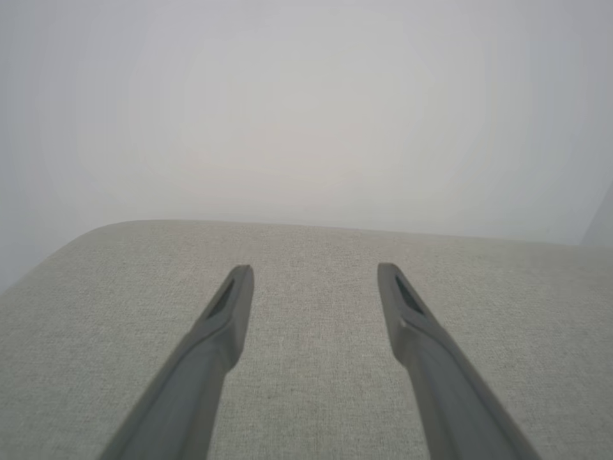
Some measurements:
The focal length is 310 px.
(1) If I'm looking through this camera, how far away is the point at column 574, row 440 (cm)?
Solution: Approximately 19.7 centimetres.
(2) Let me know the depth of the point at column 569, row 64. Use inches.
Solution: Approximately 21.6 inches.
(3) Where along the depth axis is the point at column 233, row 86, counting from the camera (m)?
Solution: Approximately 0.574 metres.
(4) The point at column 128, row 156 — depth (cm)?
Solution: Approximately 62.7 centimetres.
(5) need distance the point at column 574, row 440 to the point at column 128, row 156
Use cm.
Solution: Approximately 75.1 centimetres.
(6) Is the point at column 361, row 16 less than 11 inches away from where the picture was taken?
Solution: No.
